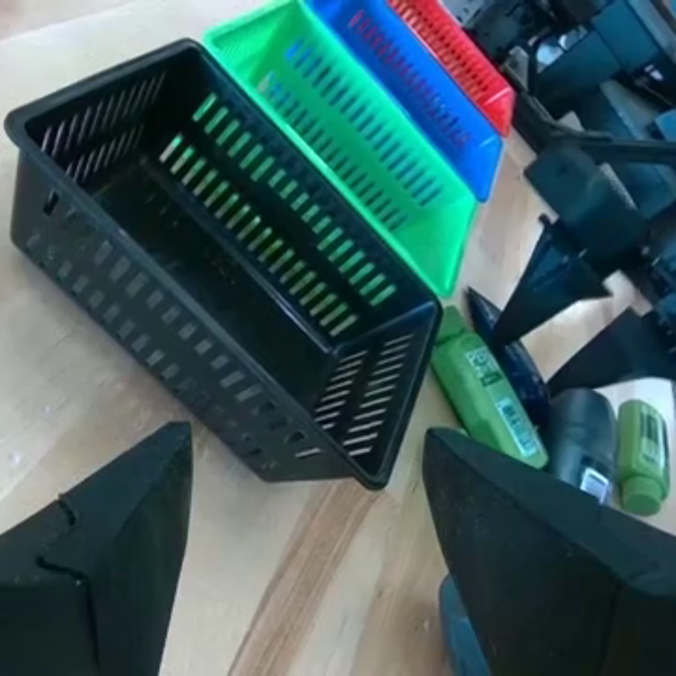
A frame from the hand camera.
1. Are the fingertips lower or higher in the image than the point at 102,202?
lower
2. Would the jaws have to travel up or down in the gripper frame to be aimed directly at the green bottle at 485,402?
down
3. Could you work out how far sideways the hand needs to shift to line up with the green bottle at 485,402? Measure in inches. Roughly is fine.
4 inches right
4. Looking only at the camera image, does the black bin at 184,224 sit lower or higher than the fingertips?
higher
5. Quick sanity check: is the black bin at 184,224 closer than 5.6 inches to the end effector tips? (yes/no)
no
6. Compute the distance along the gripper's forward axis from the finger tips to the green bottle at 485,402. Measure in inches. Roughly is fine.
7 inches
